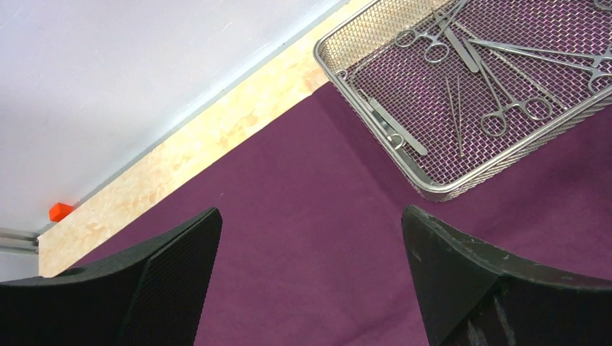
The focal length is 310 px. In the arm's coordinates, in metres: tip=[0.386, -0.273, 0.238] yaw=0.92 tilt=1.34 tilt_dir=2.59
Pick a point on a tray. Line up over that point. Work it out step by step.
Tray: at (381, 68)
Where the gripper would land: (385, 273)
Gap right in the picture: about 0.022 m
Gap up in the picture: about 0.263 m
Picture right, in the arm's axes = (cos(yaw), sin(yaw)) = (cos(0.92), sin(0.92)) = (0.606, 0.796)
Picture up, in the arm's axes = (-sin(yaw), cos(yaw)) = (-0.796, 0.606)
Move = gap right * picture right + gap up * picture up = 0.022 * (0.606, 0.796) + 0.263 * (-0.796, 0.606) = (-0.196, 0.177) m
Target = tip + move = (0.386, -0.273) + (-0.196, 0.177) = (0.190, -0.096) m
Length of the move = sqrt((-0.196)^2 + 0.177^2) = 0.264 m
Already lined up (within 0.02 m)? 0.264 >= 0.02, so no
